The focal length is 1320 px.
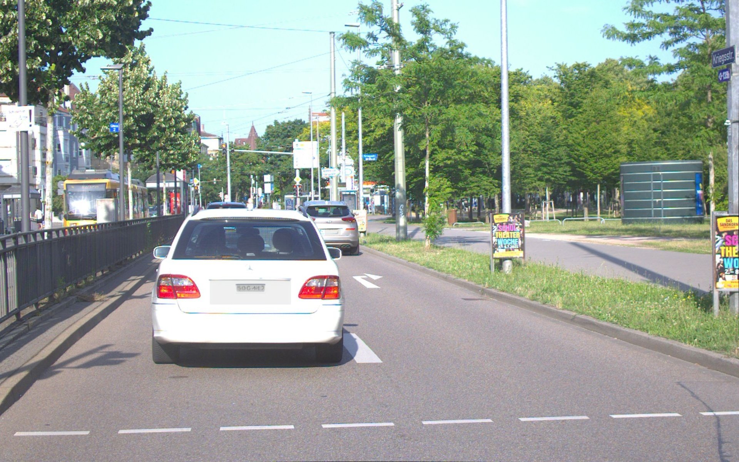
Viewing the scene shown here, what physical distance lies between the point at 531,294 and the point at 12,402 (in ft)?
39.7

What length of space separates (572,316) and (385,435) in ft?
29.7

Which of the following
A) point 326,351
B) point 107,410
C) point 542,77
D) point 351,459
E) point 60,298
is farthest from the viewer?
point 542,77

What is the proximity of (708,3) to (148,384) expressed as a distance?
25.4 metres

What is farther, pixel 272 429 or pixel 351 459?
pixel 272 429

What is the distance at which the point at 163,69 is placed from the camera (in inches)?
1584

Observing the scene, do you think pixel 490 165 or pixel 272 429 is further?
pixel 490 165

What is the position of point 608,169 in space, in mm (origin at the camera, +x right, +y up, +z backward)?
(13746, 3193, -75178)

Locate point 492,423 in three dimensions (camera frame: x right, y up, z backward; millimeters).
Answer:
(864, -1344, -9062)

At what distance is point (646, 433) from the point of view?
28.2 feet

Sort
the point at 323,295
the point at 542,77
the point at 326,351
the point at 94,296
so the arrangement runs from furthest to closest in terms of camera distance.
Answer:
the point at 542,77, the point at 94,296, the point at 326,351, the point at 323,295

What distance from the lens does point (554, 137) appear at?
77.3 metres

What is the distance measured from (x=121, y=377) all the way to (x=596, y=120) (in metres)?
65.6

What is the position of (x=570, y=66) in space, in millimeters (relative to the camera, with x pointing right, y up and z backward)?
(12311, 9610, -79650)

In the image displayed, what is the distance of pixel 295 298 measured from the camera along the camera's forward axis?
36.8 feet

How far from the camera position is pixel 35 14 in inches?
647

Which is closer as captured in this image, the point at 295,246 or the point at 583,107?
the point at 295,246

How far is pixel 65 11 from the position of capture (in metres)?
19.6

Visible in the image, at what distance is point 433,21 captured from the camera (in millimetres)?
36117

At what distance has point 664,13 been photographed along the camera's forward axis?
1321 inches

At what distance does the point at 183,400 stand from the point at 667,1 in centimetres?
2752

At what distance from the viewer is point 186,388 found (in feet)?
35.8

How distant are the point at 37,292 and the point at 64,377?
12.9ft
